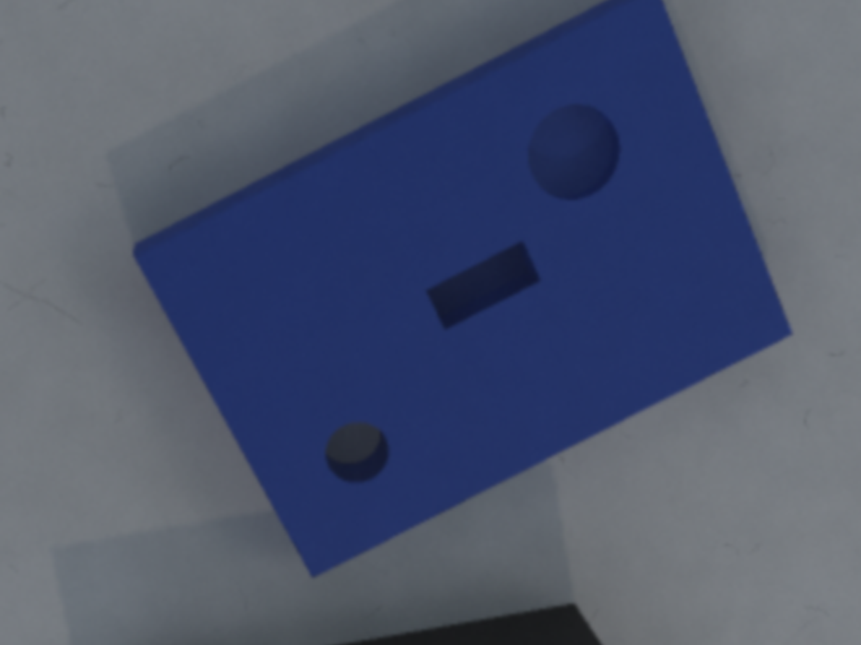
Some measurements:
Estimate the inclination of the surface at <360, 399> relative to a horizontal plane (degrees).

0

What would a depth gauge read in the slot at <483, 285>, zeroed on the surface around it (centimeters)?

0.8

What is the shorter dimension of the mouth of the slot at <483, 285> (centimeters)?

0.8

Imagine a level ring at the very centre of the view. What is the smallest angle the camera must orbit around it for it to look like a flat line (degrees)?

73

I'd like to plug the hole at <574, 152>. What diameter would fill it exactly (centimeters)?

1.6

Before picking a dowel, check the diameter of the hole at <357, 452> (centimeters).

1.1

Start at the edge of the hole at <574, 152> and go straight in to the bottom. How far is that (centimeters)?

0.4

